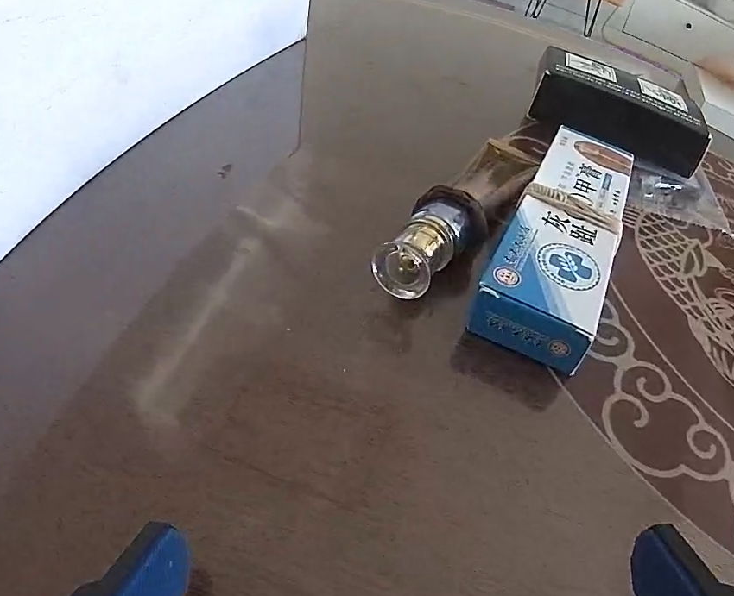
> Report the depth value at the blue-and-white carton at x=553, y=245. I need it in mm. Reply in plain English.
The range from the camera to the blue-and-white carton at x=553, y=245 is 183mm.
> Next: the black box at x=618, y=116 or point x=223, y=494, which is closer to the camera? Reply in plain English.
Of the black box at x=618, y=116 and point x=223, y=494, the lower depth value goes to point x=223, y=494.
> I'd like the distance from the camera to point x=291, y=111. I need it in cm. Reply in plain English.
The distance between the lens and point x=291, y=111 is 27cm.
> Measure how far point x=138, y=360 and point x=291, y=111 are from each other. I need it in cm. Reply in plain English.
From point x=138, y=360 to point x=291, y=111 it is 17cm.
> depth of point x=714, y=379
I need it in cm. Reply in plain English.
Along the camera's viewing axis, point x=714, y=379 is 18cm out.
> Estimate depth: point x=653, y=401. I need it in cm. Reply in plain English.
Looking through the camera, point x=653, y=401 is about 17cm away.
